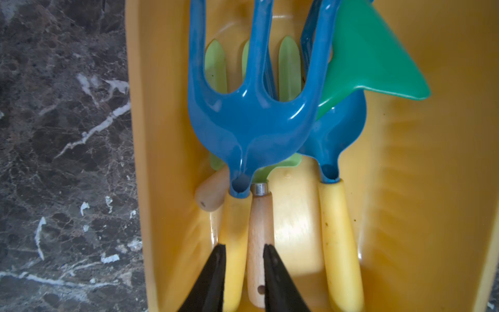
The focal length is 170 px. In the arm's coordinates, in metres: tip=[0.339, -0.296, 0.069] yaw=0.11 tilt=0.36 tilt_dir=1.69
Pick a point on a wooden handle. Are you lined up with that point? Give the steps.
Wooden handle: pixel (260, 236)
Going straight down, the gripper lands at: (244, 239)
Offset right in the picture: about 0.011 m
Offset up in the picture: about -0.006 m
Picture right, in the arm's axes = (cos(yaw), sin(yaw)) = (cos(0.11), sin(0.11)) = (0.994, 0.110)
Picture up, in the arm's axes = (-sin(yaw), cos(yaw)) = (-0.110, 0.994)
Move = offset right * picture right + offset up * picture up = 0.011 * (0.994, 0.110) + (-0.006) * (-0.110, 0.994) = (0.012, -0.005) m
Goal = tip + move = (0.339, -0.296) + (0.012, -0.005) = (0.351, -0.301) m
Distance to move = sqrt(0.012^2 + (-0.005)^2) = 0.013 m
Lined up (within 0.02 m)? 0.013 < 0.02, so yes
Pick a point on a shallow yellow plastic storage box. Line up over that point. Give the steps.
Shallow yellow plastic storage box: pixel (420, 165)
Going straight down, the gripper lands at: (244, 239)
Offset right in the picture: about 0.110 m
Offset up in the picture: about 0.042 m
Picture right, in the arm's axes = (cos(yaw), sin(yaw)) = (cos(0.11), sin(0.11)) = (0.994, 0.110)
Picture up, in the arm's axes = (-sin(yaw), cos(yaw)) = (-0.110, 0.994)
Move = offset right * picture right + offset up * picture up = 0.110 * (0.994, 0.110) + 0.042 * (-0.110, 0.994) = (0.105, 0.054) m
Goal = tip + move = (0.339, -0.296) + (0.105, 0.054) = (0.444, -0.242) m
Distance to move = sqrt(0.105^2 + 0.054^2) = 0.118 m
Lined up already (within 0.02 m)? 0.118 >= 0.02, so no
